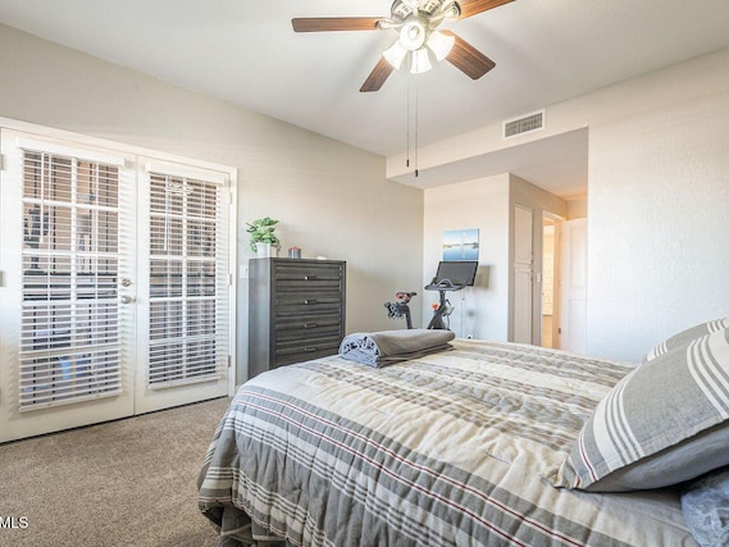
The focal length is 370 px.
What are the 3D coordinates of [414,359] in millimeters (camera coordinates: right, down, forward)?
(247, 431, 1855)

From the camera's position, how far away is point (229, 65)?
2.76 metres

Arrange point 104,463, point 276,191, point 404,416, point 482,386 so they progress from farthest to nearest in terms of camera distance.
point 276,191 > point 104,463 > point 482,386 > point 404,416

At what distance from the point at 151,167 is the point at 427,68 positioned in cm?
221

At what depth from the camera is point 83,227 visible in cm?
254

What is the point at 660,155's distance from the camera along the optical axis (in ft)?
9.52

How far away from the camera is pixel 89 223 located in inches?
101

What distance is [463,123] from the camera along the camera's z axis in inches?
148

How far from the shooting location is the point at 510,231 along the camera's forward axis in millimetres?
4574

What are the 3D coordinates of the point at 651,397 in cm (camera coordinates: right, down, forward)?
(58, 25, 78)

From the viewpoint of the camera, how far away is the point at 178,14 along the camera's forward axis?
222 centimetres

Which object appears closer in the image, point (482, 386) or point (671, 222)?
point (482, 386)

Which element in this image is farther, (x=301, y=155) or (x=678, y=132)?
(x=301, y=155)

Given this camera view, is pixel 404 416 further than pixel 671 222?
No

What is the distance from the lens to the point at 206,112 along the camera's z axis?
10.4 ft

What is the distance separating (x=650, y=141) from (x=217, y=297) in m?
3.76

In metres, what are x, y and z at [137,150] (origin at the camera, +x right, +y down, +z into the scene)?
(-1.79, -0.97, 2.80)

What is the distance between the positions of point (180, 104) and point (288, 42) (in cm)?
117

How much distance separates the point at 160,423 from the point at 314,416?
84.3 inches

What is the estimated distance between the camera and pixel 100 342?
2612 millimetres

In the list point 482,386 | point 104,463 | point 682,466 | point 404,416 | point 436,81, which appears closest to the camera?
point 682,466

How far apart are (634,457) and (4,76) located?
3627mm

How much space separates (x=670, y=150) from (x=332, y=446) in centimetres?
332
